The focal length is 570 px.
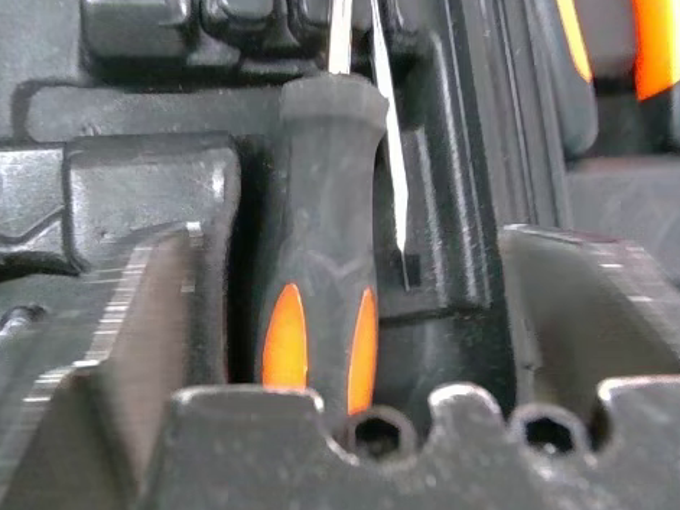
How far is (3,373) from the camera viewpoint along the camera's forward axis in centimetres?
10.8

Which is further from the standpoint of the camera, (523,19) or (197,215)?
(523,19)

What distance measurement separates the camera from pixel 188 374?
0.326ft

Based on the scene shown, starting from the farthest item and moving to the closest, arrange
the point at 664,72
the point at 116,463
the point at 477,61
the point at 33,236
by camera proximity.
the point at 664,72 > the point at 477,61 > the point at 33,236 > the point at 116,463

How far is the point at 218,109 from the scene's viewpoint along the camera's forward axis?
0.449 ft

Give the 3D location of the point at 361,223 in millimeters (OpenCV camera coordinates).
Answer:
(5, -7, 123)

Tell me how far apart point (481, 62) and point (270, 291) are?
72 millimetres

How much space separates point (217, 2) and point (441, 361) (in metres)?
0.096

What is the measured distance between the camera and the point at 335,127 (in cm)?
12.1

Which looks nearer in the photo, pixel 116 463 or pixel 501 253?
pixel 116 463

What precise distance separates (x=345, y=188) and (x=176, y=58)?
4.9 cm

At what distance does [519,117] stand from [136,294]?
100 mm

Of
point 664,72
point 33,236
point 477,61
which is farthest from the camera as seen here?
point 664,72

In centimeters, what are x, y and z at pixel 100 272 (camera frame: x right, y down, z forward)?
(-3.3, 0.2, 7.8)

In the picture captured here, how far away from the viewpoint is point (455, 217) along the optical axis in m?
0.137

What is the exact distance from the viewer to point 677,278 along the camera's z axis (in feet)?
0.490

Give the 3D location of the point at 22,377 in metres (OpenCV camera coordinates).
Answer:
(-0.035, 0.014, 0.062)

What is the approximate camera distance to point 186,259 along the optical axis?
0.338 feet

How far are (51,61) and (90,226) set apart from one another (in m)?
0.046

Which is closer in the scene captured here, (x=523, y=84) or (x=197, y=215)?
(x=197, y=215)

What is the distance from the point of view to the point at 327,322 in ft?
0.380

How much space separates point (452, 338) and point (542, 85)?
0.208ft

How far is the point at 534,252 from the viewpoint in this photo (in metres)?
0.101
